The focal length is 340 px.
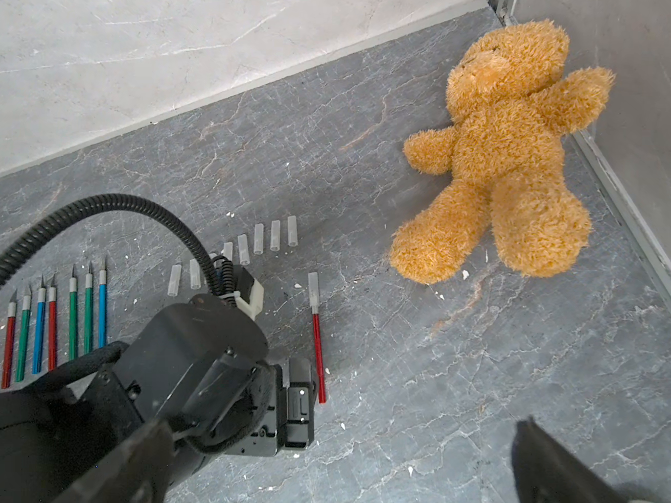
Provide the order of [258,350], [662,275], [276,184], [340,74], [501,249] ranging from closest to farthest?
[258,350]
[501,249]
[662,275]
[276,184]
[340,74]

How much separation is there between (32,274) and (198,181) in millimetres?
280

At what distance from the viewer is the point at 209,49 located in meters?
0.54

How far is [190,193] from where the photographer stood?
1.734 ft

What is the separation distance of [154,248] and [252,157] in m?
0.19

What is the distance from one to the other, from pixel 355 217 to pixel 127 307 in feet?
1.09

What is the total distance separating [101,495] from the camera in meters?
0.07

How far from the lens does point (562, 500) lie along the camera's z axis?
7.5cm

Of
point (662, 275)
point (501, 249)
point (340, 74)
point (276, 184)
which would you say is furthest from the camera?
point (340, 74)

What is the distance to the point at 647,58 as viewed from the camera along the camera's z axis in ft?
1.20

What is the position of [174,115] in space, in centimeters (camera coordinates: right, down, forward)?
(-27.5, -21.7, 58.9)

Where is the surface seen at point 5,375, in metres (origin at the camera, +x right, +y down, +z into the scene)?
(-0.444, 0.156, 0.482)

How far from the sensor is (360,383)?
1.286ft

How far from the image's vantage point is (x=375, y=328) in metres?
0.41

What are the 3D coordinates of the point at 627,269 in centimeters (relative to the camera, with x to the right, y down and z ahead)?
(32.6, 1.9, 37.3)

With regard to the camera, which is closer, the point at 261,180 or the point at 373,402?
the point at 373,402

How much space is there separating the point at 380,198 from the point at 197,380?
1.131 feet

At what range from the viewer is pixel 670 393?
331mm

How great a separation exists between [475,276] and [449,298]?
4.0 cm

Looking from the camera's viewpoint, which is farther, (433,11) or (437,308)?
(433,11)

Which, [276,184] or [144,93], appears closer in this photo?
[276,184]

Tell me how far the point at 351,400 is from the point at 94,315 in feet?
1.23

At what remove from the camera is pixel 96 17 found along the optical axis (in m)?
0.46
